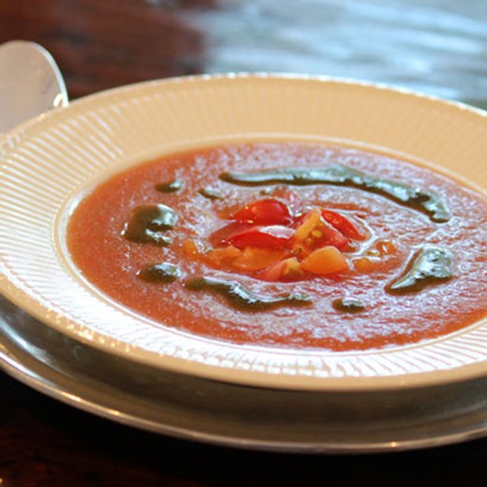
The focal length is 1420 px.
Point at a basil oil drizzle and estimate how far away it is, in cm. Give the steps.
Pixel: (351, 181)
Opposite edges: (222, 173), (445, 201)
Size in pixels = sqrt((445 - 222)**2 + (201 - 173)**2) = 225 px
Actual size ~ 8.1 cm
Depth = focal length * actual size / size in pixels = 1420 * 8.1 / 225 = 51.1 cm
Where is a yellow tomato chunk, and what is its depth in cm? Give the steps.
Pixel: (325, 261)
Opposite edges: (301, 264), (346, 259)
Size in pixels = sqrt((346 - 301)**2 + (264 - 259)**2) = 45 px
Actual size ~ 1.4 cm
Depth = focal length * actual size / size in pixels = 1420 * 1.4 / 45 = 44.2 cm
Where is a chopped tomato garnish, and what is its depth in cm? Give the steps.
Pixel: (285, 243)
Opposite edges: (210, 243), (388, 244)
Size in pixels = sqrt((388 - 210)**2 + (244 - 243)**2) = 178 px
Actual size ~ 5.7 cm
Depth = focal length * actual size / size in pixels = 1420 * 5.7 / 178 = 45.5 cm
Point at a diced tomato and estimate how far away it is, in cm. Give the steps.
Pixel: (262, 237)
Opposite edges: (227, 240), (293, 234)
Size in pixels = sqrt((293 - 227)**2 + (240 - 234)**2) = 66 px
Actual size ~ 2.1 cm
Depth = focal length * actual size / size in pixels = 1420 * 2.1 / 66 = 45.2 cm
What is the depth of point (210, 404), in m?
0.368
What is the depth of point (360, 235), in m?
0.469
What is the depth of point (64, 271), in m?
0.433
